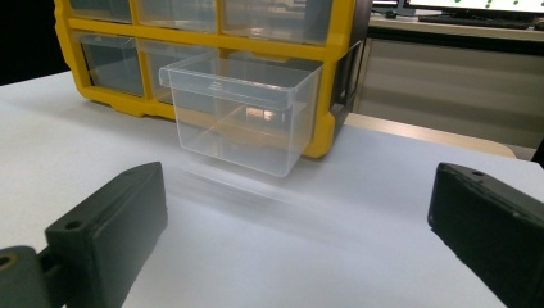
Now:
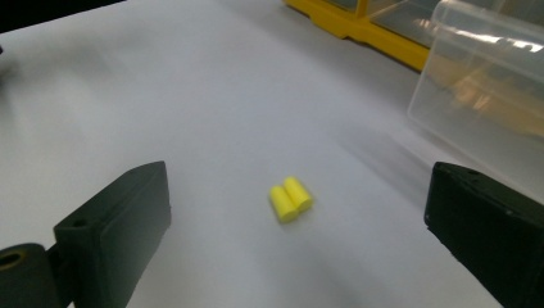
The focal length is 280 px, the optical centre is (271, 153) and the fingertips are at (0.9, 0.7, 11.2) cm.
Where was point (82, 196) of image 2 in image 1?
out of view
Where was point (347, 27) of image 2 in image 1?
[140, 107]
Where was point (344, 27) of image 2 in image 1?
[138, 107]
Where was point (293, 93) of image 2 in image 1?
[96, 157]
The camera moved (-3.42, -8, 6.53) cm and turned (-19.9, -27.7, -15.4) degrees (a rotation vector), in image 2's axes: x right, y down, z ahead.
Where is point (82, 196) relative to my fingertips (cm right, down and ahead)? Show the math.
Match in image 1: out of view, so can't triangulate
Depth ≈ 20.0 cm
Right of the camera = (x - centre x) · depth / focal length = (82 - 271) · 20.0 / 280 = -13.5 cm
Down from the camera = (y - centre y) · depth / focal length = (196 - 153) · 20.0 / 280 = 3.1 cm
From the fingertips = (right, down, depth) - fingertips = (-13.5, 3.1, 20.0) - (0.9, 0.7, 11.2) = (-14.4, 2.4, 8.8) cm
Between the fingers? no
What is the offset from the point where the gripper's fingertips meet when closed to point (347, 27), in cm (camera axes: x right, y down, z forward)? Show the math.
Match in image 1: (140, 107)
Lens distortion: small
With the camera's turn undone = (140, 107) rotated by (19.9, 27.7, 15.4) degrees = (307, -12)
Parallax in x = 307 - 347 = -40 px
Pixels from centre = 307 - 271 = 36 px
Depth = (focal length · move right - pixels from centre · move ahead) / parallax = (280 · (-3.42) - 36 · 6.53) / (-40) = (-957.6 - 235.08) / (-40) = -1192.68 / (-40) = 29.8 cm
Right of the camera = (x - centre x) · depth / focal length = (347 - 271) · 29.8 / 280 = 8.1 cm
Down from the camera = (y - centre y) · depth / focal length = (27 - 153) · 29.8 / 280 = -13.4 cm
From the fingertips = (right, down, depth) - fingertips = (8.1, -13.4, 29.8) - (0.9, 0.7, 11.2) = (7.2, -14.1, 18.6) cm
Between the fingers? no
